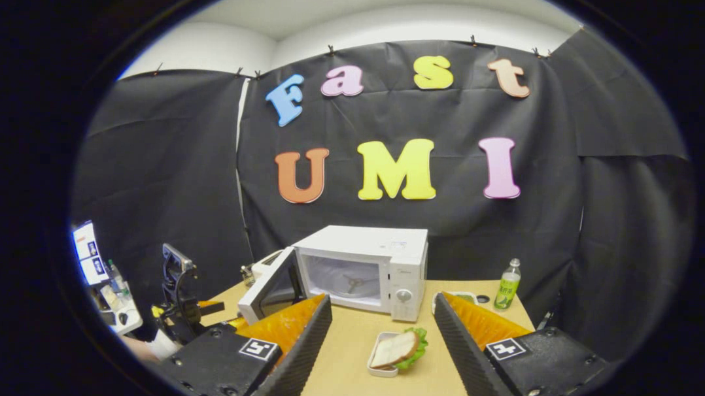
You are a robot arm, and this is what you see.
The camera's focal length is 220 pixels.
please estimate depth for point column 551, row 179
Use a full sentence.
In camera coordinates, point column 551, row 179 has a depth of 60.9 centimeters.
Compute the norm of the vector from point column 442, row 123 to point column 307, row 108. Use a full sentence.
The distance from point column 442, row 123 to point column 307, row 108 is 68.9 centimeters.
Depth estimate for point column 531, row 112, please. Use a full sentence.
Point column 531, row 112 appears at a camera distance of 61.1 centimeters.
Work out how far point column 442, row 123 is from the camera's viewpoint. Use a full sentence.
From the lens, point column 442, row 123 is about 82.9 centimeters away.
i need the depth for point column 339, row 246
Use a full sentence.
Point column 339, row 246 has a depth from the camera of 64.2 centimeters.
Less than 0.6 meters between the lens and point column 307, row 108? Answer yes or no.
No.
